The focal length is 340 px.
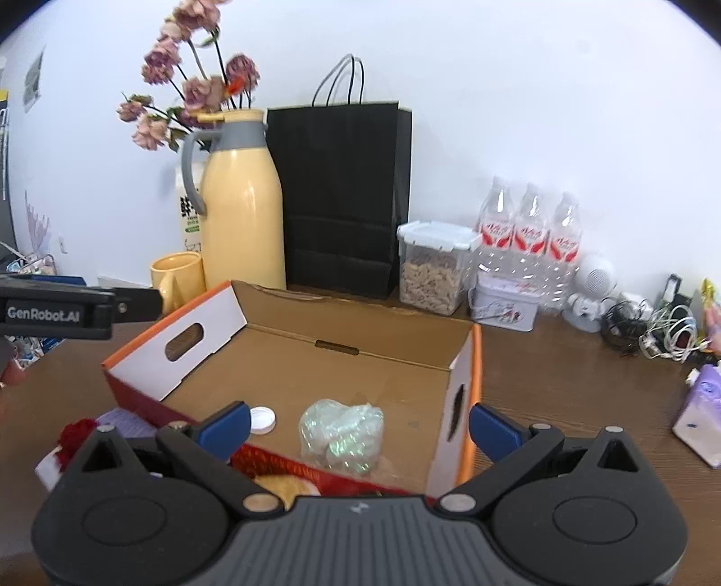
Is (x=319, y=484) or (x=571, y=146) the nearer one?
(x=319, y=484)

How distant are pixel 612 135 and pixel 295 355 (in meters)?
0.645

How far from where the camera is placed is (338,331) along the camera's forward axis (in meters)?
0.418

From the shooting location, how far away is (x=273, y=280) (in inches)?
20.62

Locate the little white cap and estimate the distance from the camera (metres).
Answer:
(262, 419), 0.299 metres

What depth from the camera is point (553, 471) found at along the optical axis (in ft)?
0.247

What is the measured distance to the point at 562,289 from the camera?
1.695ft

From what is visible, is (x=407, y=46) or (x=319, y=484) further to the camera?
(x=407, y=46)

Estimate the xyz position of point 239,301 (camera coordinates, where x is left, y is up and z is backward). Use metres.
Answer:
(0.171, 0.034, -0.445)

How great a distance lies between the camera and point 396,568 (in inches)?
1.60

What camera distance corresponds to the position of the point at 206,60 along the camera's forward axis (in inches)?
21.85

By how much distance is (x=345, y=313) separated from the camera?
1.319ft

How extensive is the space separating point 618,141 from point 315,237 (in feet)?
1.940

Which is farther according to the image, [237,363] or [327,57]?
[327,57]

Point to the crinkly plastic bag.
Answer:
[343, 435]

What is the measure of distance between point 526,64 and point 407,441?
618mm

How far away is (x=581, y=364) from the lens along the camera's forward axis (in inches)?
16.33

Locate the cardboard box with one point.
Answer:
[356,361]

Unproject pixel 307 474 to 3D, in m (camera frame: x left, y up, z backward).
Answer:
(0.034, -0.093, -0.193)

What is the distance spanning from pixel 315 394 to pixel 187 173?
0.342m
